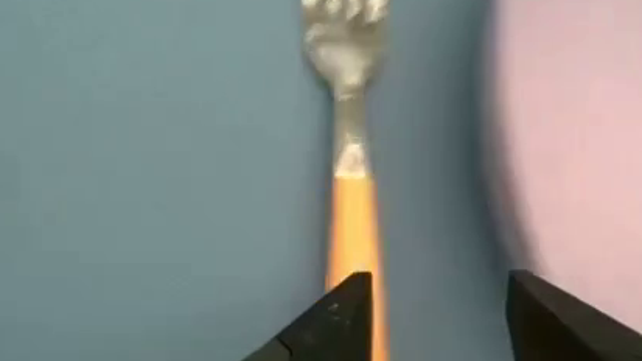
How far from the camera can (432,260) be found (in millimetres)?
141

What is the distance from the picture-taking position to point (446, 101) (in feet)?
0.502

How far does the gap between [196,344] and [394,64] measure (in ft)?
0.305

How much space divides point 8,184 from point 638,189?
18.8 cm

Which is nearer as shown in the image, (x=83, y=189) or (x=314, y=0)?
(x=83, y=189)

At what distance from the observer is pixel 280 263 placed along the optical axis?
0.420ft

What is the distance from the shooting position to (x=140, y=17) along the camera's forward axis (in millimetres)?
131

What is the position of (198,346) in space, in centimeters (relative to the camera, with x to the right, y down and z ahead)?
(-2.8, 3.8, 11.9)

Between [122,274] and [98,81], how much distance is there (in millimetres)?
44

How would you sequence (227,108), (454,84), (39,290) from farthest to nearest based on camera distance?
(454,84)
(227,108)
(39,290)

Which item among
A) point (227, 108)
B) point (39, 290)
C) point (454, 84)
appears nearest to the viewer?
point (39, 290)

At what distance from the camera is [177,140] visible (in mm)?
127

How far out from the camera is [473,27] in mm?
162

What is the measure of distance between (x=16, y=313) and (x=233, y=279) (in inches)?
1.70

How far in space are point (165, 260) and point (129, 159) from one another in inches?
0.97

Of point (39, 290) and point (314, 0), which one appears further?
point (314, 0)

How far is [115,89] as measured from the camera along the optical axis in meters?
0.125

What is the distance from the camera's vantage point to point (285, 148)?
0.442 ft

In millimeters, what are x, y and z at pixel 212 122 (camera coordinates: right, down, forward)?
(-26, -14, 130)

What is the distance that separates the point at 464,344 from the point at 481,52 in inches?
3.64

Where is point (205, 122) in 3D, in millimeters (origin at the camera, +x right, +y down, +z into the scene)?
(-28, -14, 130)

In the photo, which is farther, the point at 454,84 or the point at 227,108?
the point at 454,84

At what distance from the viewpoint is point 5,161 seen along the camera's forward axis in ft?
0.380
